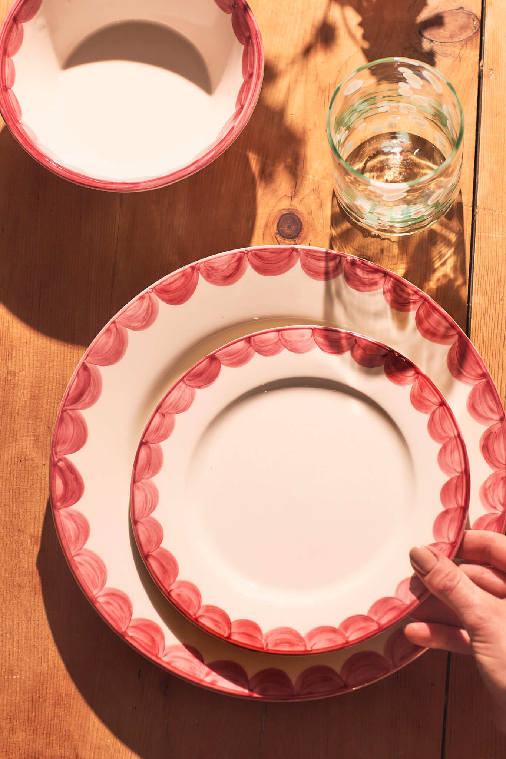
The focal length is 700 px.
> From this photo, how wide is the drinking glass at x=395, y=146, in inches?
2.9 inches
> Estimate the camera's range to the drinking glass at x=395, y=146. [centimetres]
41.0 centimetres
